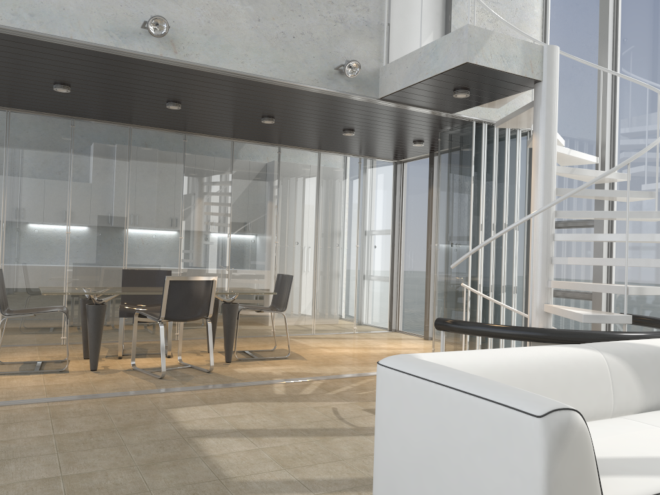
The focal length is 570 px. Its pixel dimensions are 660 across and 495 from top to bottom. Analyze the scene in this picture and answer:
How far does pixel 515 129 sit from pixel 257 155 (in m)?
3.41

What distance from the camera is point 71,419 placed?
3.78 metres

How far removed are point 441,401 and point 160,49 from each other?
374 centimetres

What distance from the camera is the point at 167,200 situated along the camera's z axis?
731 cm

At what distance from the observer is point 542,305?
15.8 ft

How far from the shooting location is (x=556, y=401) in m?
1.79

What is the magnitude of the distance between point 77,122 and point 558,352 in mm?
6063

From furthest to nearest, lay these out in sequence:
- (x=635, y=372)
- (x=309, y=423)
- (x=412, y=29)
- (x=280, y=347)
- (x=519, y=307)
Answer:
(x=280, y=347)
(x=519, y=307)
(x=412, y=29)
(x=309, y=423)
(x=635, y=372)

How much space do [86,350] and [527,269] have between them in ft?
16.2

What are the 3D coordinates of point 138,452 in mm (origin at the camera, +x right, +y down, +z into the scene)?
(-1075, 1151, 3206)

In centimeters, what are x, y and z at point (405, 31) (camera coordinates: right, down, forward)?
(77, -220, 581)

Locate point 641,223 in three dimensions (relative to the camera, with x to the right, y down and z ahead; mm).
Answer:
(3027, -235, 5552)

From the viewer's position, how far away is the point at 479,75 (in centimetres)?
478

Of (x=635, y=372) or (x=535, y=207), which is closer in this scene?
(x=635, y=372)

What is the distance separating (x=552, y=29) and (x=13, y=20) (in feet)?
18.1

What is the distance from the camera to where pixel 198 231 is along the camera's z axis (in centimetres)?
750

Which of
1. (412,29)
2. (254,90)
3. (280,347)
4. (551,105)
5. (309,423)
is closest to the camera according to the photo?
(309,423)

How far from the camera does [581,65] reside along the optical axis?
6222 mm

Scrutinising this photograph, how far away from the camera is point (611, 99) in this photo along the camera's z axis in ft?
19.2

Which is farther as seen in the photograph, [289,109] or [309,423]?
[289,109]

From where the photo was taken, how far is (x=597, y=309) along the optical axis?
229 inches

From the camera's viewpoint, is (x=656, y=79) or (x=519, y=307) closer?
(x=656, y=79)

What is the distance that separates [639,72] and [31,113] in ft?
21.5
